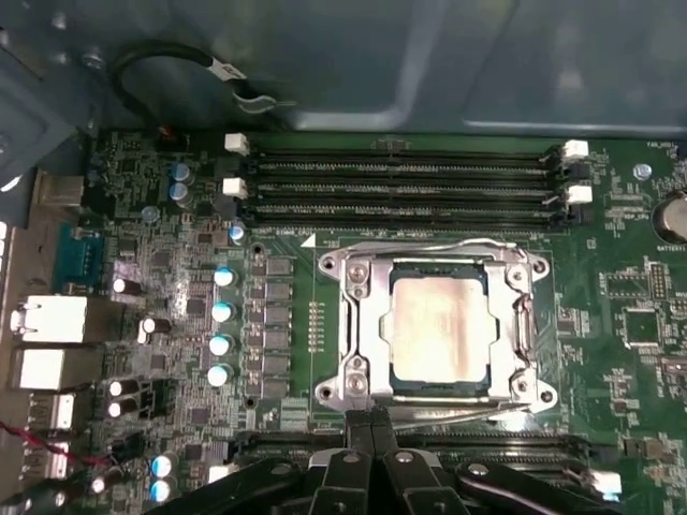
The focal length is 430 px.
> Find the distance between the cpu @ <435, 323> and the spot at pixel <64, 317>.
about 0.143 m
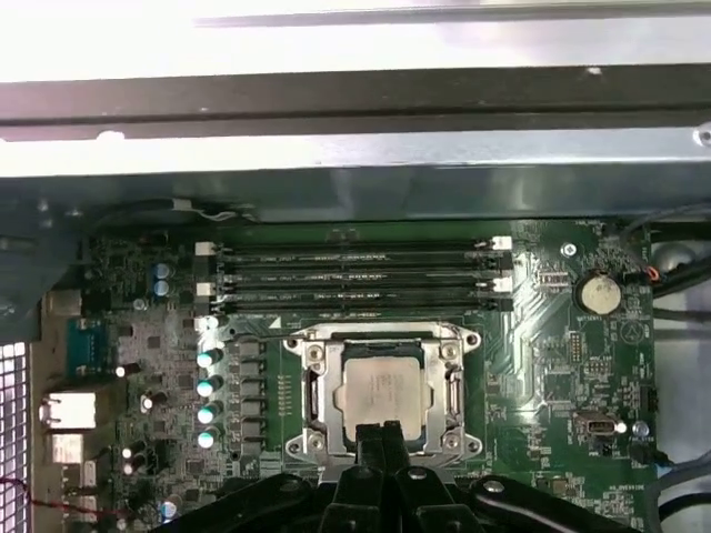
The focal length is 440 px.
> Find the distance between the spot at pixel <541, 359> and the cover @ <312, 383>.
about 0.120 m
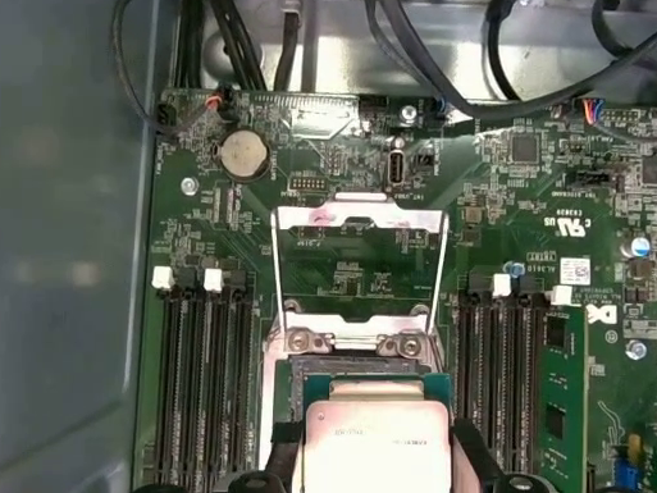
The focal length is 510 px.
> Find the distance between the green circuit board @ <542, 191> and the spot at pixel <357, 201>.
about 0.097 m
